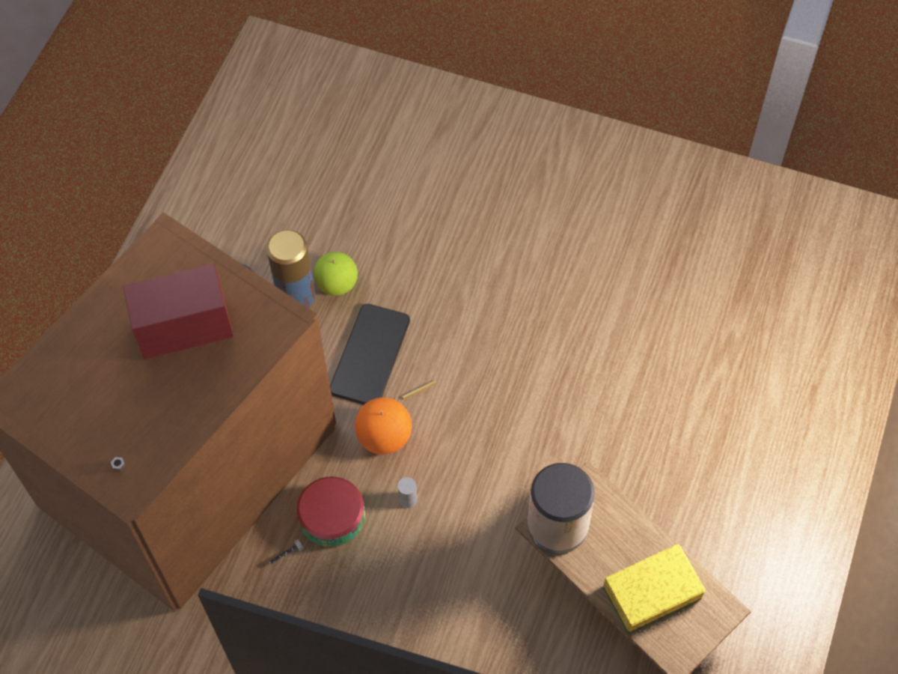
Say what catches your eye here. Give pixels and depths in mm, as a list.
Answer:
- can (331, 511): 1890 mm

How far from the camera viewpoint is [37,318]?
3.09 m

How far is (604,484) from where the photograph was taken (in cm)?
185.7

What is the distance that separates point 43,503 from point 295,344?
1.389ft

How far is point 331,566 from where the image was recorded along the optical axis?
1.89 meters

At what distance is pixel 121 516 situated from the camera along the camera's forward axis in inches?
63.51

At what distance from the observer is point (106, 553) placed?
185.7cm

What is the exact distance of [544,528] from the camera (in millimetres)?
1754

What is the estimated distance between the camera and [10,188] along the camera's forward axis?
3249mm

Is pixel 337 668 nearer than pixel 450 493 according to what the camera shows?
Yes

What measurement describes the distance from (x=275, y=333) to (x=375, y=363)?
31.9 cm

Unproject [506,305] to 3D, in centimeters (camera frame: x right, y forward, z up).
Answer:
(8.0, 207.0, 4.3)

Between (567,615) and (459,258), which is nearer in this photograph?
(567,615)

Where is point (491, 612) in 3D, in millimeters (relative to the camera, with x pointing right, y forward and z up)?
(52, 1861, -341)

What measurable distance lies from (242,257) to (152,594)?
1.640 feet

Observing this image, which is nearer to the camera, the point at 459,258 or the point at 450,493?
the point at 450,493

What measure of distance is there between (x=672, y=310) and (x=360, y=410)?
45.7 centimetres

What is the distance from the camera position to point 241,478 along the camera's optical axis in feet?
5.91
